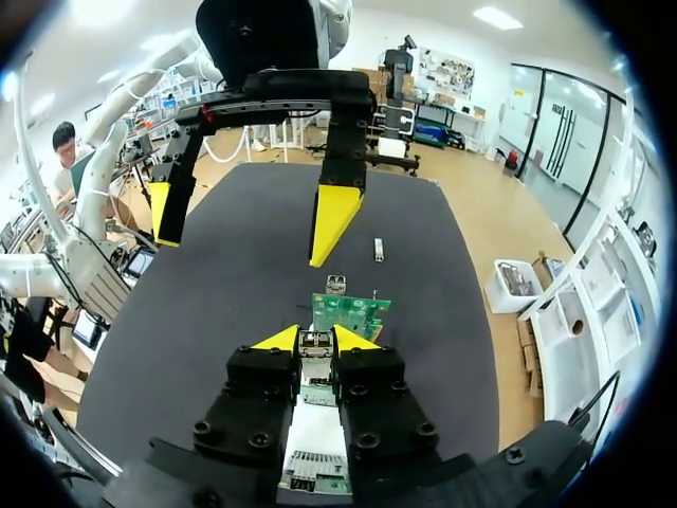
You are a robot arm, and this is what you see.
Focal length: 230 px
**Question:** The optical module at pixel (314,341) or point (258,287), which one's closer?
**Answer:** the optical module at pixel (314,341)

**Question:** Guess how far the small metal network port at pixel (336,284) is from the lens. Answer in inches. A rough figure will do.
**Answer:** roughly 7 in

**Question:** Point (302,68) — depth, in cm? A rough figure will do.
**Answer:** roughly 11 cm

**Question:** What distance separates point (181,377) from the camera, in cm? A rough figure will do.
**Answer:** roughly 23 cm

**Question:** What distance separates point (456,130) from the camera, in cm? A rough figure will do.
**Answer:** roughly 334 cm

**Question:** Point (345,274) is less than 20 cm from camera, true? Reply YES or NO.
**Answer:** NO

